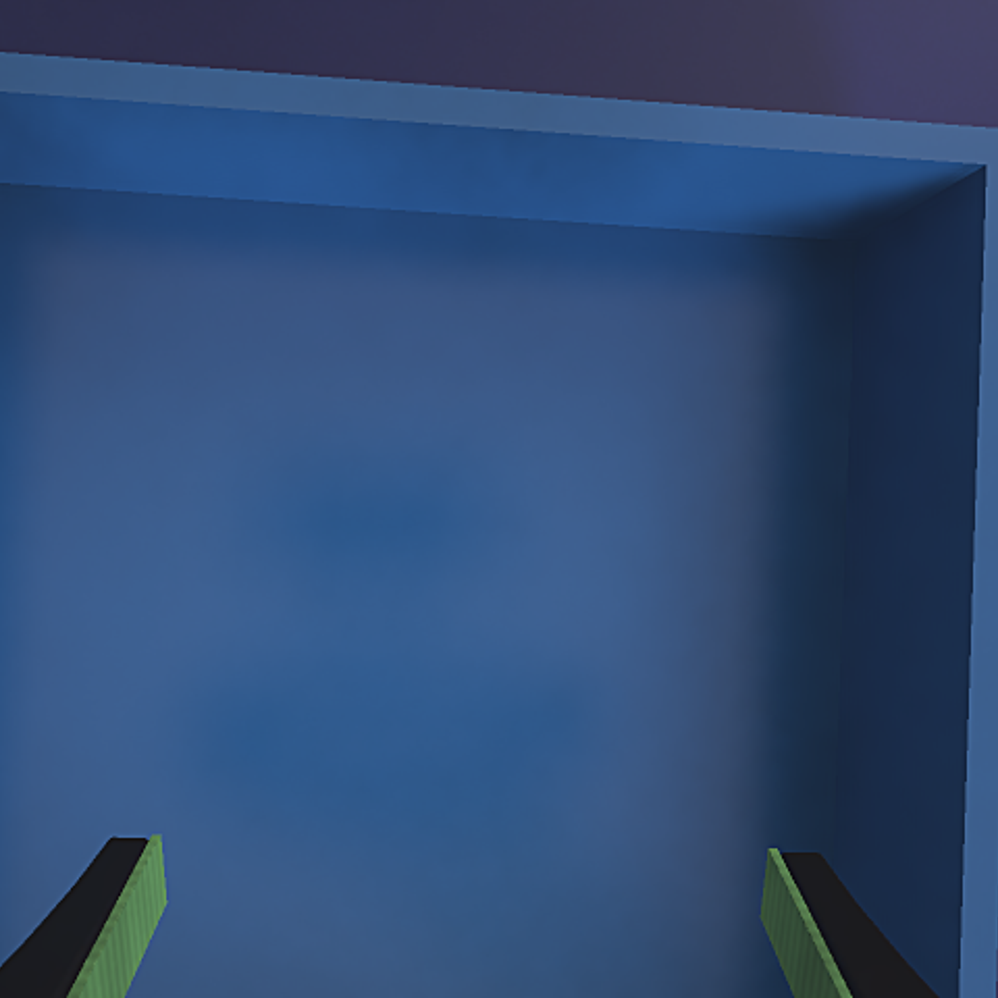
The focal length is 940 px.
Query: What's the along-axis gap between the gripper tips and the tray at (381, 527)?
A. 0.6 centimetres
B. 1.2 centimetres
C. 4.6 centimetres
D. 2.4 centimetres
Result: C
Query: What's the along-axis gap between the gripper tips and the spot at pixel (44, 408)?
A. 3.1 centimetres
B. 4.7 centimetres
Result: B
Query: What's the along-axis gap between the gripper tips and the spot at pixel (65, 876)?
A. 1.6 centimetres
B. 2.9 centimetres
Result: B
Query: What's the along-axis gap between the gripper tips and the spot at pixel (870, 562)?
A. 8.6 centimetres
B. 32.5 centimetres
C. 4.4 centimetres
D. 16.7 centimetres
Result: C
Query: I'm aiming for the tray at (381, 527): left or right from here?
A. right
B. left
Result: B
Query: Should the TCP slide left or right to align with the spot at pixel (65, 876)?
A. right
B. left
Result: B
